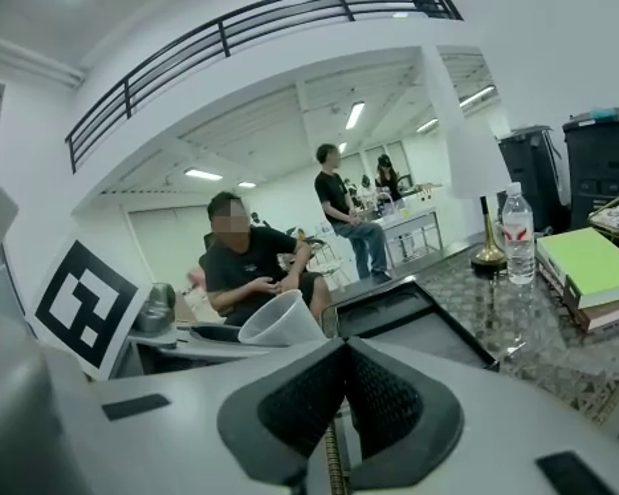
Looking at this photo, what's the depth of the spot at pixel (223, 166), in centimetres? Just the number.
402
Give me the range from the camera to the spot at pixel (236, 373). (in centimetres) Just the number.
7
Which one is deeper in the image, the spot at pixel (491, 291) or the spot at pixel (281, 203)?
spot at pixel (281, 203)
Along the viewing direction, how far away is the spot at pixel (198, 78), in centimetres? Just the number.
172
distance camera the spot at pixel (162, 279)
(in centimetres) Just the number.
381
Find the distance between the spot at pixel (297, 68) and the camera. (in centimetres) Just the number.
165
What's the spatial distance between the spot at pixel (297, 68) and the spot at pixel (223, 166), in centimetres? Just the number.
290
